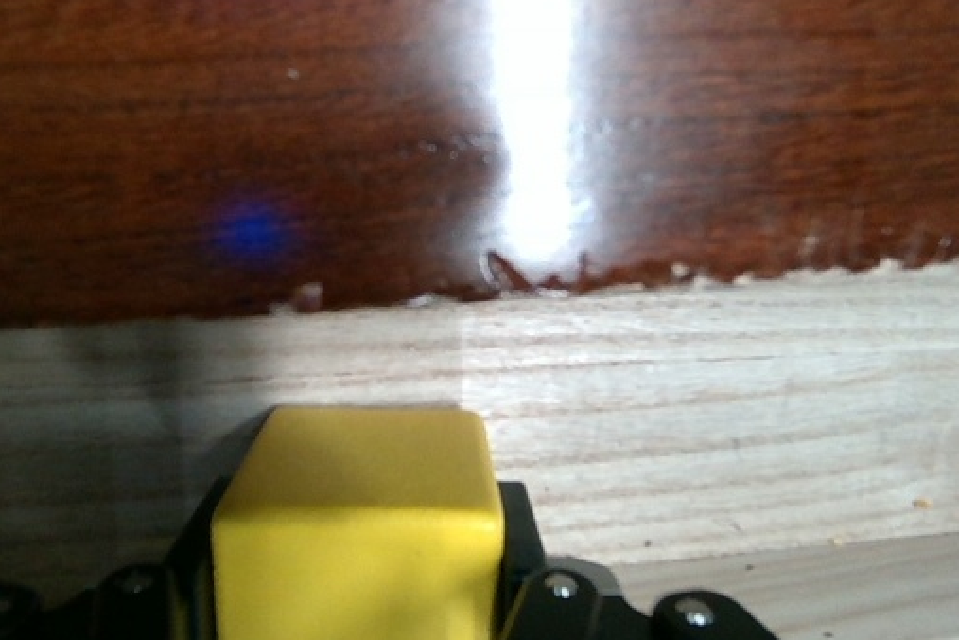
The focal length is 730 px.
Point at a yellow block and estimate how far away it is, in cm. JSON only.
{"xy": [356, 525], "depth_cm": 12.0}
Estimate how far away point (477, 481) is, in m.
0.131
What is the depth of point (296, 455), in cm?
13.9
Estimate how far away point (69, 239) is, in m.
0.076
